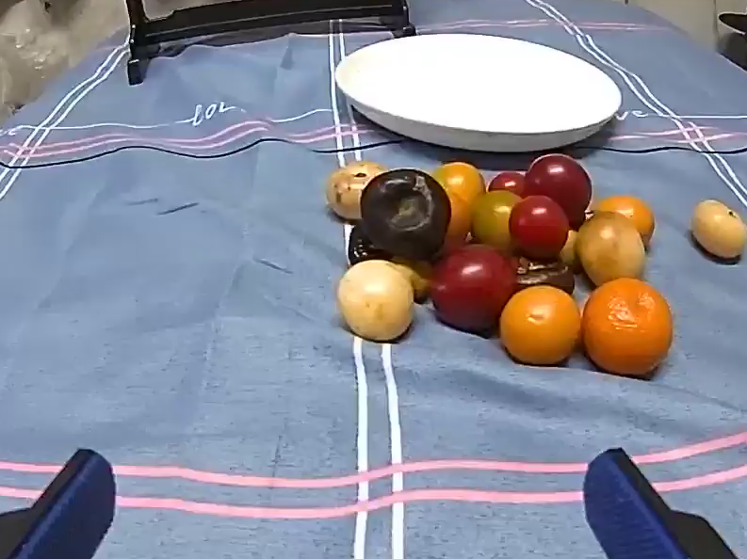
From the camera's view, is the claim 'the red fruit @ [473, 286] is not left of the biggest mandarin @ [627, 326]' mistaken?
yes
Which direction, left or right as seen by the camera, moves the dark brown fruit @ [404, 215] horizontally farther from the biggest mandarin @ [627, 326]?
left
